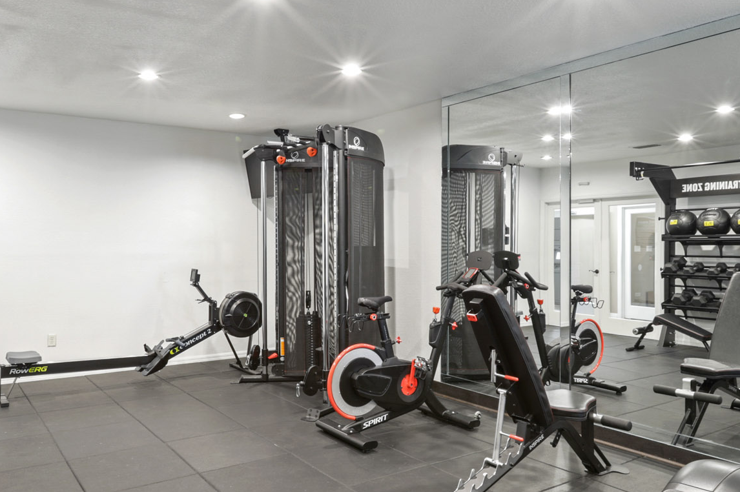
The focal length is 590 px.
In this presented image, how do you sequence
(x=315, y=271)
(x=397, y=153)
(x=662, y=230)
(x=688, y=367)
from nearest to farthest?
(x=688, y=367)
(x=662, y=230)
(x=315, y=271)
(x=397, y=153)

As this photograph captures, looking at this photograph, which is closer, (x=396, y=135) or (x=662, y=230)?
(x=662, y=230)

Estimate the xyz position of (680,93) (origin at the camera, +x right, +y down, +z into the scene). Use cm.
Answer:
(207, -103, 423)

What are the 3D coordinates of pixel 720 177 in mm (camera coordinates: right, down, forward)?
(2209, -440, 4031)

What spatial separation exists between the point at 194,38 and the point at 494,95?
106 inches

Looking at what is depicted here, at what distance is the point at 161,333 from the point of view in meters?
6.56

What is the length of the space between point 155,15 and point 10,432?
3197 millimetres

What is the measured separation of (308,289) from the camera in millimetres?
5820

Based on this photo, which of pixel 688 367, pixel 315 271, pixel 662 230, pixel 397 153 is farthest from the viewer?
pixel 397 153

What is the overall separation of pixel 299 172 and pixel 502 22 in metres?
2.82

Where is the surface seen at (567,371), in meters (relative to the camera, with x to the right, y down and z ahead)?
(1.53, 0.99, 4.84)

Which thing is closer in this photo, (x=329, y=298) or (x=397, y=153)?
(x=329, y=298)

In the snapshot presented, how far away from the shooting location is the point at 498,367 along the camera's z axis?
325 centimetres

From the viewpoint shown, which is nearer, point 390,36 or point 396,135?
point 390,36

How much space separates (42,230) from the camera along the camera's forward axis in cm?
581

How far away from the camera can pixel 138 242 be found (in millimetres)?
6427

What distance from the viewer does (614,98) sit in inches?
182

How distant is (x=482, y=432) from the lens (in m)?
4.53

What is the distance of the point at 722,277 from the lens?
13.5ft

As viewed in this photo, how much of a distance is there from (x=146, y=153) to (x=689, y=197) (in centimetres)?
528

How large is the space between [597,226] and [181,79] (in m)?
3.54

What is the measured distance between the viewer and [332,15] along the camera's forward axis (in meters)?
3.55

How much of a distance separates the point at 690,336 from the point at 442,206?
2.29m
